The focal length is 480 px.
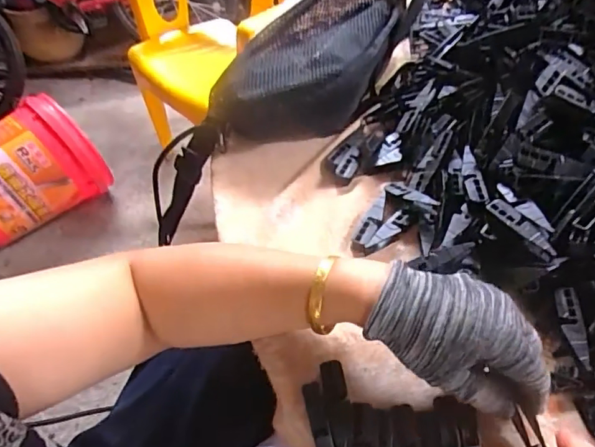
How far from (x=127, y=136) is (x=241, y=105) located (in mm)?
1490

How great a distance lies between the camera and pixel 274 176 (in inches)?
18.47

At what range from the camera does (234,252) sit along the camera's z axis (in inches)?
14.00

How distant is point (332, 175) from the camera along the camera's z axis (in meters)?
0.461

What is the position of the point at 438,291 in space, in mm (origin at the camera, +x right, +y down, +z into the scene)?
(86, 42, 278)

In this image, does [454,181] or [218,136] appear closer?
[454,181]

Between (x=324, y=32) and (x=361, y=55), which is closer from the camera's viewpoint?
(x=361, y=55)

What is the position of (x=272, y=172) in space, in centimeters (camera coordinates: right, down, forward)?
(-2.1, -4.6, 47.4)

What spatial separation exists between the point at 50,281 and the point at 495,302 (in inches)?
11.05

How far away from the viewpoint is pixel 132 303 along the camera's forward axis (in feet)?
1.150

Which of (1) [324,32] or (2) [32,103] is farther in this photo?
(2) [32,103]

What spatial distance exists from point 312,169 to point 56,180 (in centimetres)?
109.8

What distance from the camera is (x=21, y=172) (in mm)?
1326

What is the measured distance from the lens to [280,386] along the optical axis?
33.6 cm

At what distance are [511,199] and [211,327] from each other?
0.836 feet

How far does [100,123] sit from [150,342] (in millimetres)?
1639

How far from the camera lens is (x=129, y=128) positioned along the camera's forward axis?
6.062 feet

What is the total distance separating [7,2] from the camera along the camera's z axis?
1.800m

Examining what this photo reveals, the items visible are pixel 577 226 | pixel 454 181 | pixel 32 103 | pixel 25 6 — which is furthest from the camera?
pixel 25 6

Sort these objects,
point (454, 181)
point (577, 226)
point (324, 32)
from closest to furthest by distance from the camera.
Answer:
point (577, 226)
point (454, 181)
point (324, 32)

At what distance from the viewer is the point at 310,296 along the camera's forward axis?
0.309 metres

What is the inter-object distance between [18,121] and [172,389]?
114.5 centimetres

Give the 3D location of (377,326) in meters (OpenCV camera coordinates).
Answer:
(0.049, 0.063, 0.278)
